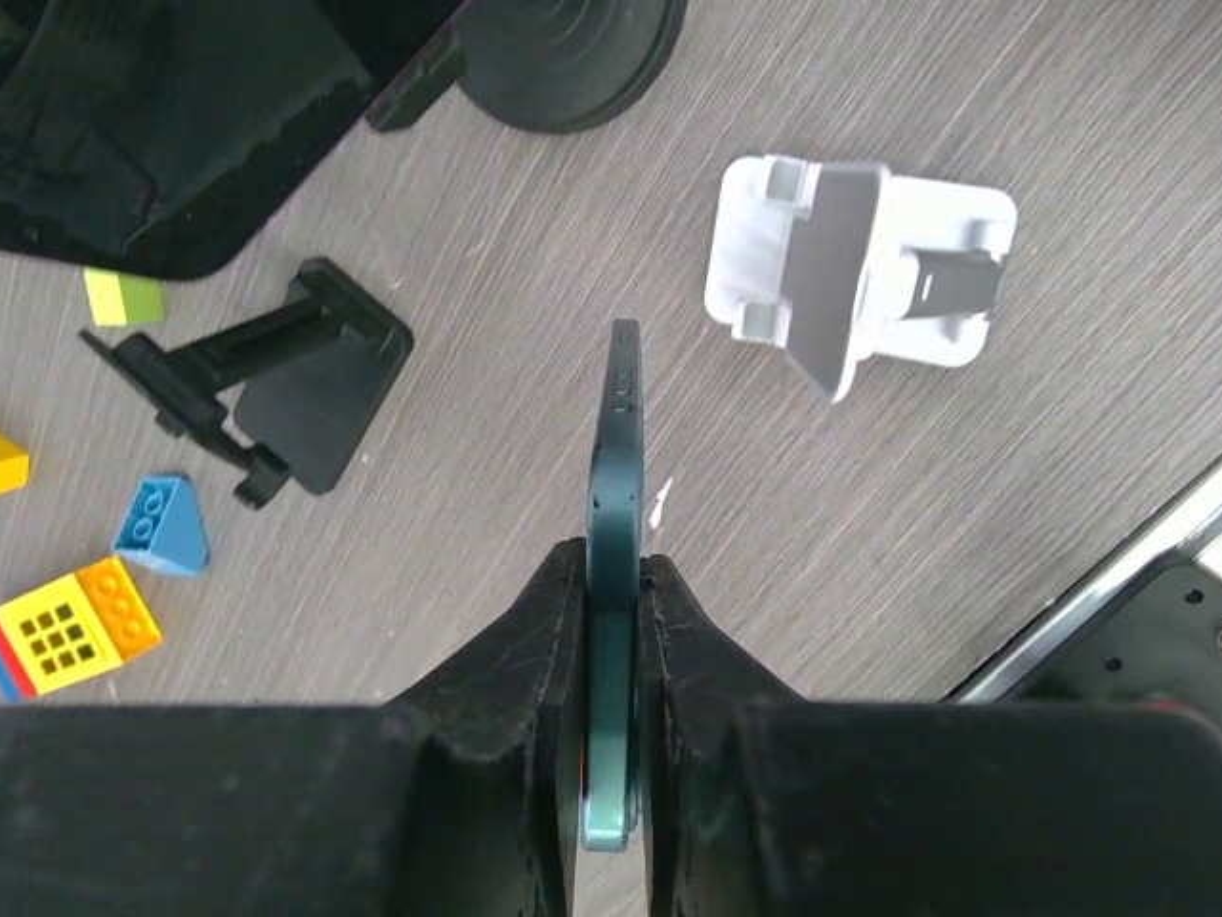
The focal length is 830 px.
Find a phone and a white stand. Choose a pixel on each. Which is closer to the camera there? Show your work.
Phone: at (92, 132), depth ≈ 14.7 cm
White stand: at (858, 256), depth ≈ 21.7 cm
Compare the depths: 14.7 < 21.7
Closer: phone
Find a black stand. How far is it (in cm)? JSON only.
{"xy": [329, 335], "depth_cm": 38.6}
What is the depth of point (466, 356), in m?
0.400
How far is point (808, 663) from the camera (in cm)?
38.2
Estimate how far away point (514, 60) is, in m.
0.332
